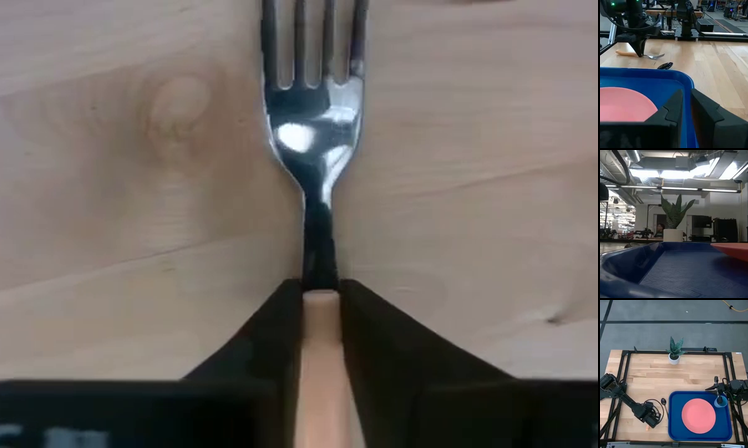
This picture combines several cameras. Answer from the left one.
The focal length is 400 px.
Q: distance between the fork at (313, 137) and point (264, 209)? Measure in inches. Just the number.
0.9
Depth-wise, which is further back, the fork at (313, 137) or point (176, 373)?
point (176, 373)
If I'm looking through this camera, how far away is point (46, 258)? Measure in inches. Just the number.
4.1
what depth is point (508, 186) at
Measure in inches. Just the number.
4.4
